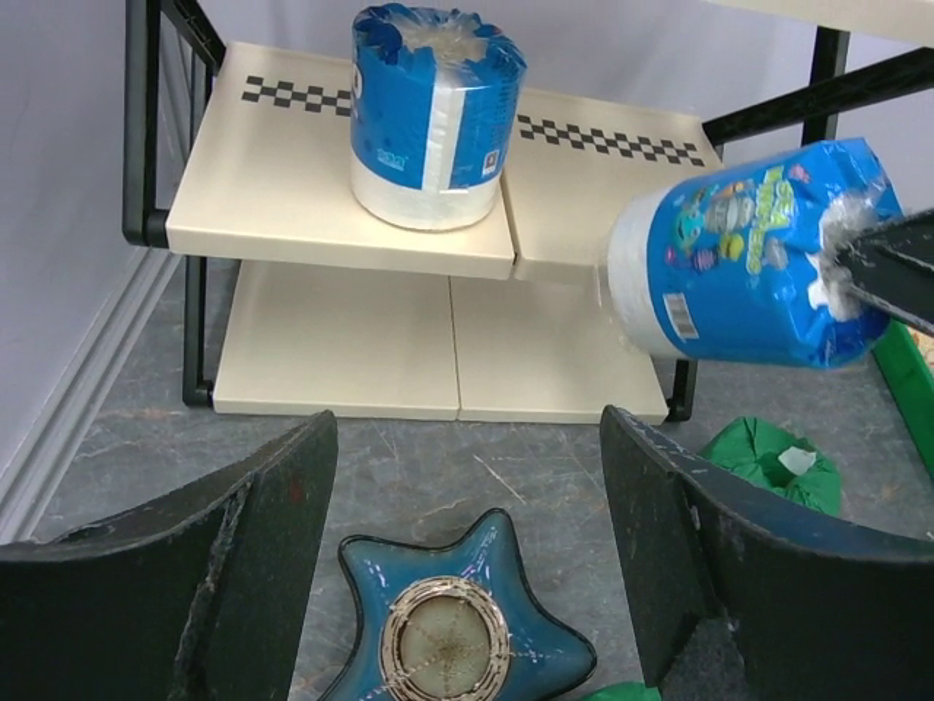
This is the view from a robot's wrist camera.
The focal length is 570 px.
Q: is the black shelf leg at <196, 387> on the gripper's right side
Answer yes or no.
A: no
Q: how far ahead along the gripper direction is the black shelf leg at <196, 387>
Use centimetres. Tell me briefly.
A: About 22.4 centimetres, forward only.
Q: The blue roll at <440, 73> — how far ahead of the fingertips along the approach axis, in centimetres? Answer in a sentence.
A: I'd say 24.5 centimetres.
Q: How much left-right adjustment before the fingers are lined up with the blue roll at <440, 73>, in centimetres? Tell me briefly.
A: Probably 1.8 centimetres left.
